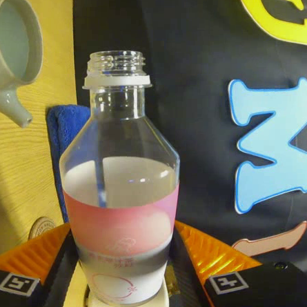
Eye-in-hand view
Would you say the spot at x=241, y=110 or the spot at x=26, y=200 is farther from the camera? spot at x=241, y=110
Could you check which is nearer to the camera, the spot at x=167, y=209 or the spot at x=66, y=134? spot at x=167, y=209
Find the distance between the spot at x=227, y=137 and the camera. In centimeters, please. Number only. 48.7
What distance is the spot at x=201, y=265 from the camera at? In centimeters, please. Number only. 9.0
Find the depth of the spot at x=247, y=166. In centimeters, please. Number only. 51.2
